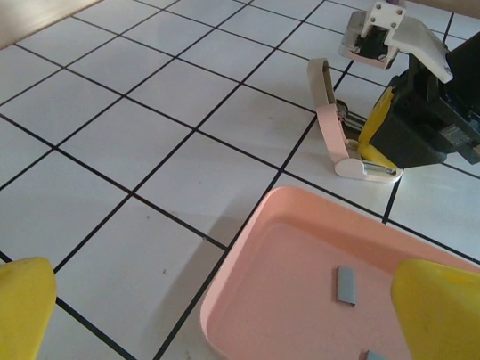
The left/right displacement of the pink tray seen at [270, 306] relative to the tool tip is 35 millimetres to the right.
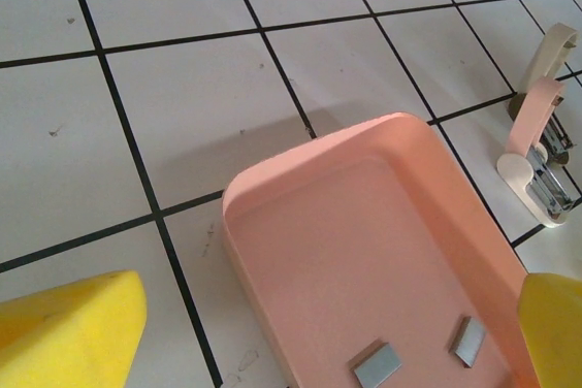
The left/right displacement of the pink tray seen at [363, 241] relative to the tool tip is 19 millimetres to the right.
